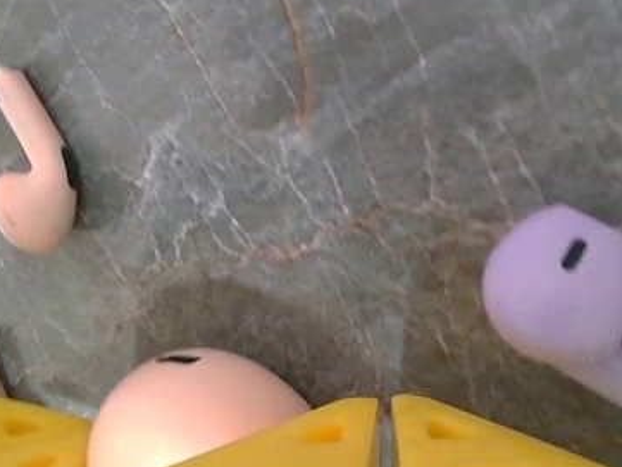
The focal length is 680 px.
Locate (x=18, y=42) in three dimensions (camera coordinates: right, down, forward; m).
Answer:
(-0.052, -0.034, 0.123)

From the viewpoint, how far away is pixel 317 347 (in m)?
0.10

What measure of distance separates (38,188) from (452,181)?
75 millimetres

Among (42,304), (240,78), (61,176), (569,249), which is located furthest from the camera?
(42,304)

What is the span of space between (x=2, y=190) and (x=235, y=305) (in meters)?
0.04

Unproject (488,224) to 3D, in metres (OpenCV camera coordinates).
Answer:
(0.021, -0.001, 0.080)

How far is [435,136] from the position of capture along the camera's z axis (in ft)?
0.26

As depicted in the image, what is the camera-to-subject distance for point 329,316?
101mm

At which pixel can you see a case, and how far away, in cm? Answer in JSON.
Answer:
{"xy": [176, 410], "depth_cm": 10.3}

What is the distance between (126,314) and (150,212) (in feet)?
0.08

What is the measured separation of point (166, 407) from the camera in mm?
104

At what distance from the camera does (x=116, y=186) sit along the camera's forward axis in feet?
0.39

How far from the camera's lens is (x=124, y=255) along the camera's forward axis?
0.13 metres

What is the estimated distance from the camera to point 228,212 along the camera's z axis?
0.11 meters

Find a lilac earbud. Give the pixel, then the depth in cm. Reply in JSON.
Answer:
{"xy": [574, 290], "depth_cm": 6.4}

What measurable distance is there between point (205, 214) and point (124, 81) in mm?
25

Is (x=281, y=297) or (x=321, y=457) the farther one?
(x=281, y=297)

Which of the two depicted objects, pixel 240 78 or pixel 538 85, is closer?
pixel 538 85

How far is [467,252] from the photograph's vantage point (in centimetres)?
8.3
